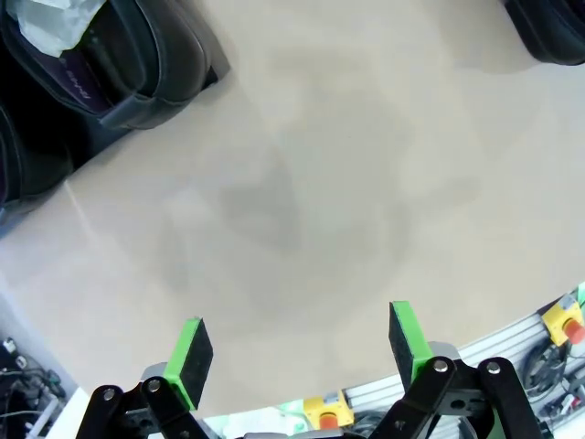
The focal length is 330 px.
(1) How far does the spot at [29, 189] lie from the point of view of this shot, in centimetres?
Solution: 16.8 centimetres
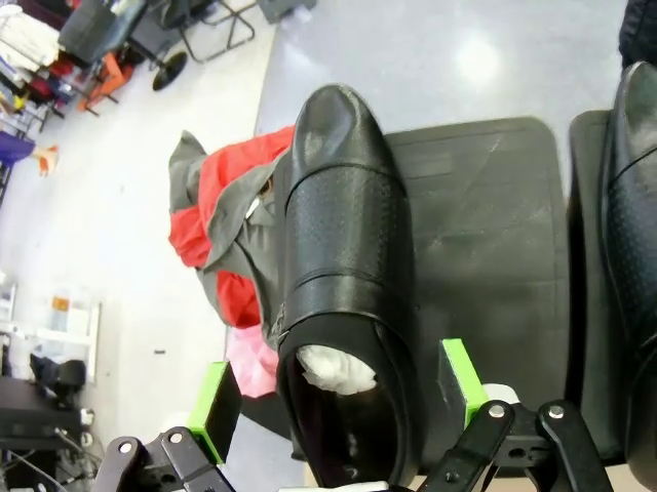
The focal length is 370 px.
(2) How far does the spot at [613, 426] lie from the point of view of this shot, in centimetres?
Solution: 18.5 centimetres
